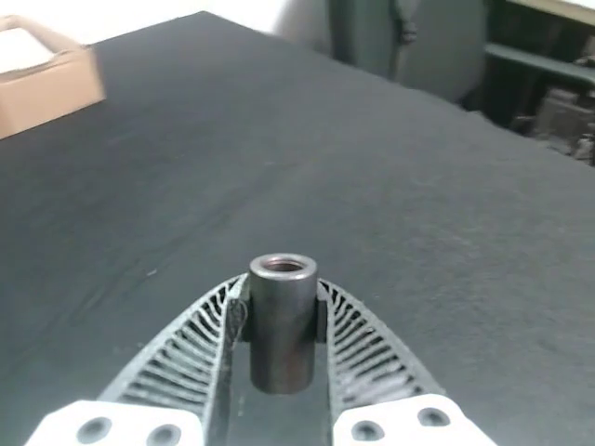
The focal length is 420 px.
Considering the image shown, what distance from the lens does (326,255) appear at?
0.280 metres

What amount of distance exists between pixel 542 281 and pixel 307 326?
0.228m

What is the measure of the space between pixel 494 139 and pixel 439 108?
0.065 meters

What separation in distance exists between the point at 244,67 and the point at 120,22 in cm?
18.5

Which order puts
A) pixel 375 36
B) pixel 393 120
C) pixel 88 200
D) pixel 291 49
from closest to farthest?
pixel 88 200, pixel 393 120, pixel 291 49, pixel 375 36

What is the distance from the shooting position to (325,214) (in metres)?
0.307

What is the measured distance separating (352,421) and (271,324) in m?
0.047

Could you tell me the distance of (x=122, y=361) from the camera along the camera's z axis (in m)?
0.221

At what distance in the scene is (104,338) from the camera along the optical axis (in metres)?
0.228

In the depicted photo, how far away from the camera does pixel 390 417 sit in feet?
0.249

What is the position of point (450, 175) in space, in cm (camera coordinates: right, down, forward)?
(13.0, -3.4, 35.1)

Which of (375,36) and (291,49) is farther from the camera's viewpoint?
(375,36)

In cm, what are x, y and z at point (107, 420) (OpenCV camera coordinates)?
(-3.2, 3.6, 7.4)

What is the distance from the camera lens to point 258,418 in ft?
0.670

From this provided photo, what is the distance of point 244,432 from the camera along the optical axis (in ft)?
0.655

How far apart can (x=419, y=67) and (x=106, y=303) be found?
28.40 inches

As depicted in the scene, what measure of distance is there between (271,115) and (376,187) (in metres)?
0.129

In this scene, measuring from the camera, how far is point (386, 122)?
15.80 inches

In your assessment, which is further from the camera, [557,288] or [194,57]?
[194,57]

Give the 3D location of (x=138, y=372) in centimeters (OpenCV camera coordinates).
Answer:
(-3.3, 3.3, 8.9)

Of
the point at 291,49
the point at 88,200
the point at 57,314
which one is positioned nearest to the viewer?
the point at 57,314

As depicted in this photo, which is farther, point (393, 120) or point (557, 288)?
point (393, 120)

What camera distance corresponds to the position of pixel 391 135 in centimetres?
38.6
